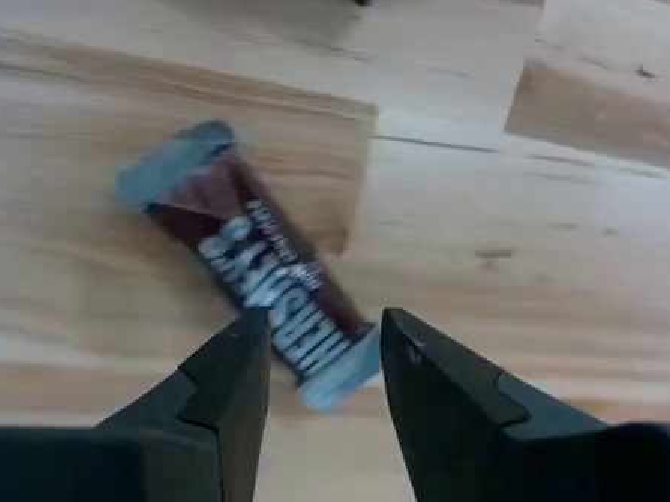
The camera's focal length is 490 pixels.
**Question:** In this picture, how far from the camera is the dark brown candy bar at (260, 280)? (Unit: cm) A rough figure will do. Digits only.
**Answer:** 13

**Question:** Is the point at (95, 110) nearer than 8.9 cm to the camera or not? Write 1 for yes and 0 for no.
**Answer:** 0

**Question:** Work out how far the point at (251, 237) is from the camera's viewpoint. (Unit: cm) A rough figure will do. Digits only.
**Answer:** 12

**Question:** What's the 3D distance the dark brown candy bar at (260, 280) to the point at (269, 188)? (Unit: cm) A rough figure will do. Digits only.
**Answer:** 3

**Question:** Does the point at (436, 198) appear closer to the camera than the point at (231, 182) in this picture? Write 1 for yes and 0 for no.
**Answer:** 0

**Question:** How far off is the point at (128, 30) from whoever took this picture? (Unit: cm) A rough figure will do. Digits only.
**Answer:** 11

